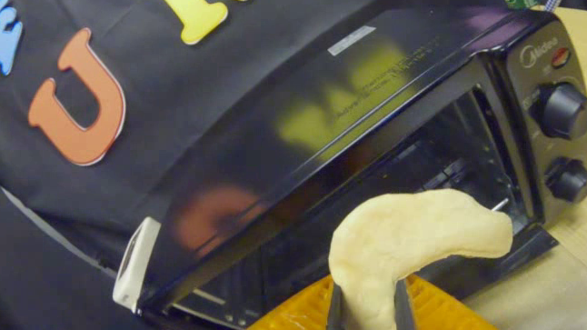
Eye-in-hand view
Checking: how far is point (x=409, y=48) from my camera right now? No need to be exact.
Answer: It's 16 centimetres away.
How much more remote from the camera is point (x=471, y=4) than point (x=542, y=107)? No need to be exact.
Answer: It's 41 centimetres deeper.
Where in the image can you see the electric oven?
Answer: (x=363, y=148)
